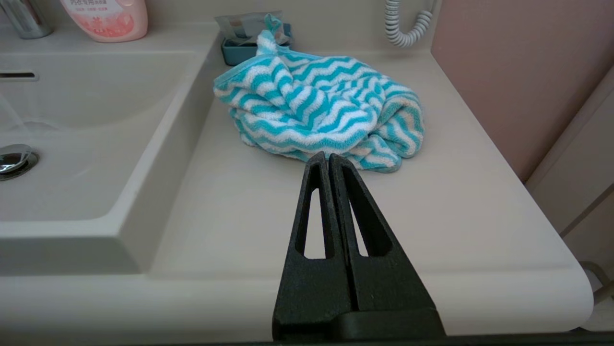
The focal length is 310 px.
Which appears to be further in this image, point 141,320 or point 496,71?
point 496,71

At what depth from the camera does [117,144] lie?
1.490 feet

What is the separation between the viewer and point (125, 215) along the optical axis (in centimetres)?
25.8

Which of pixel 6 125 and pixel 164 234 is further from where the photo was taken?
pixel 6 125

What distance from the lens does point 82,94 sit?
0.466 metres

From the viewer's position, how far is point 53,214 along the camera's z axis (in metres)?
0.365

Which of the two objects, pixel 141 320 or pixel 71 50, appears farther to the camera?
pixel 71 50

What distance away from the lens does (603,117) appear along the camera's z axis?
55.4 cm

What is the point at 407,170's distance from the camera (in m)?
0.352

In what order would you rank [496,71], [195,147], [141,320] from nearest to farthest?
[141,320] < [195,147] < [496,71]

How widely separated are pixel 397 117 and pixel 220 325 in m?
0.275

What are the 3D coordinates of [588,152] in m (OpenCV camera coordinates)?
(0.542, -0.047, 0.586)

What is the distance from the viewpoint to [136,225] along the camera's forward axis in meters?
0.271

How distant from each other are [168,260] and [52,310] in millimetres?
107

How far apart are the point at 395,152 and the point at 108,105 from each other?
43.3 cm

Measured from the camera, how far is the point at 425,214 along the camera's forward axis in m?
0.309

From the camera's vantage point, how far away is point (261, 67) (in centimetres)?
29.6

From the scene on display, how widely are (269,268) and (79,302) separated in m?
0.172

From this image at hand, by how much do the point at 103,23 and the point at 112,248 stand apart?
35.9cm

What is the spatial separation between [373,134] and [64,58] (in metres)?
0.457

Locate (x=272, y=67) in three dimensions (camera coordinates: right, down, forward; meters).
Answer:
(-0.035, -0.104, 0.296)

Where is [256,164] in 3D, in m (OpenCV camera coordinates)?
(-0.062, -0.014, 0.370)

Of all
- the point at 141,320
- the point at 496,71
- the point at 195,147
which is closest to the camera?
the point at 141,320
